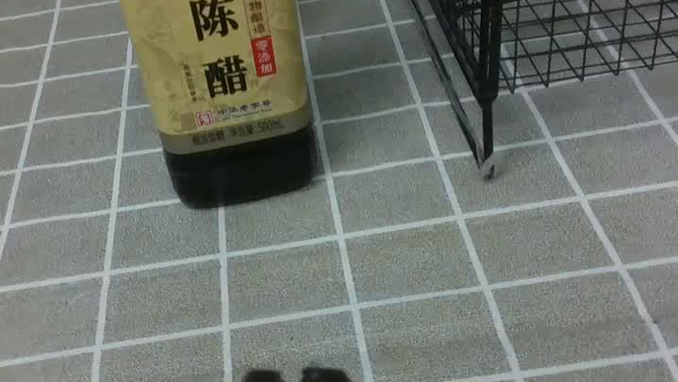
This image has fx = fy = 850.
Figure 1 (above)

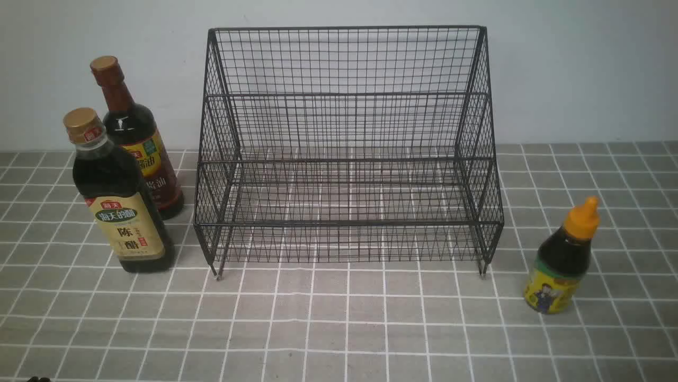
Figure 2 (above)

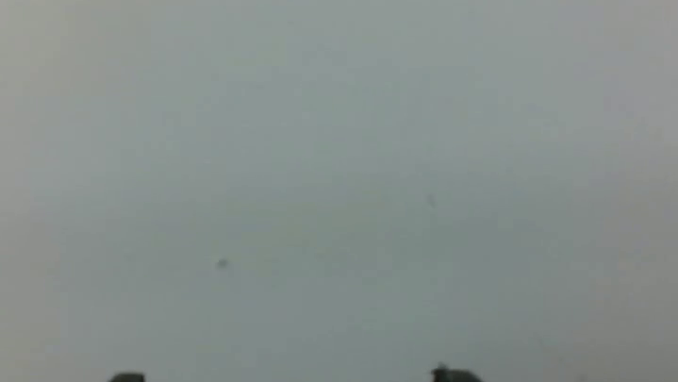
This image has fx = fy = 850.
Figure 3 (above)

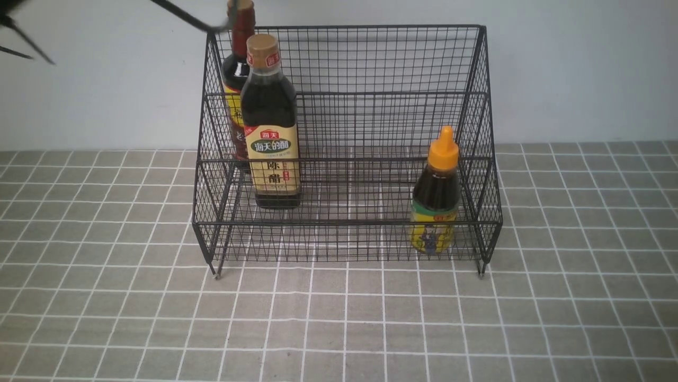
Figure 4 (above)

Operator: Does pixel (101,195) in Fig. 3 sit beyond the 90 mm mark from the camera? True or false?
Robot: true
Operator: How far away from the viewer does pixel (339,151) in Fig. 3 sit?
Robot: About 199 mm.
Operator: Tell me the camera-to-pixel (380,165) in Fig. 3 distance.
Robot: The camera is 202 mm from pixel (380,165) in Fig. 3.
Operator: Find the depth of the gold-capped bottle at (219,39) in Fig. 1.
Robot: 340 mm, roughly.
